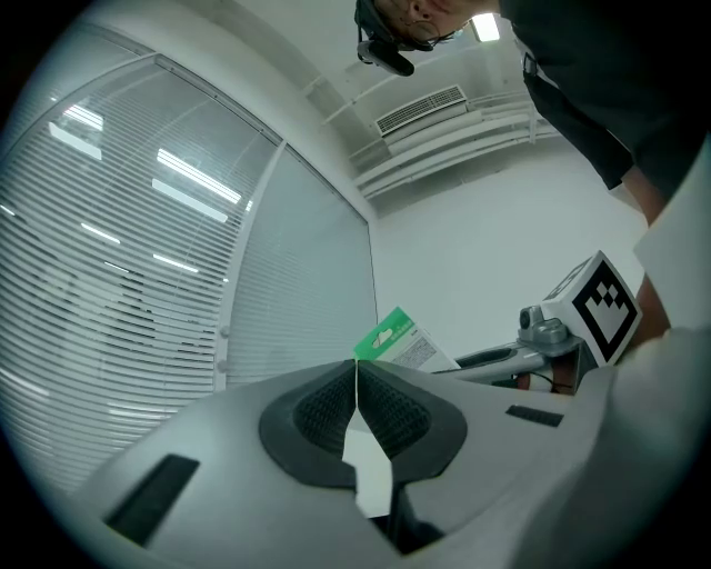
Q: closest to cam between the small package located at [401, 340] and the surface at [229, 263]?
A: The small package located at [401, 340]
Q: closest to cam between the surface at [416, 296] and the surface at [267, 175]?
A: The surface at [267, 175]
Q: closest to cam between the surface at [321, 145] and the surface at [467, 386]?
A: The surface at [467, 386]
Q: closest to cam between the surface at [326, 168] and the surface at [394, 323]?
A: The surface at [394, 323]
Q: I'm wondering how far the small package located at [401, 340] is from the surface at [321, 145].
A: 191.4 centimeters
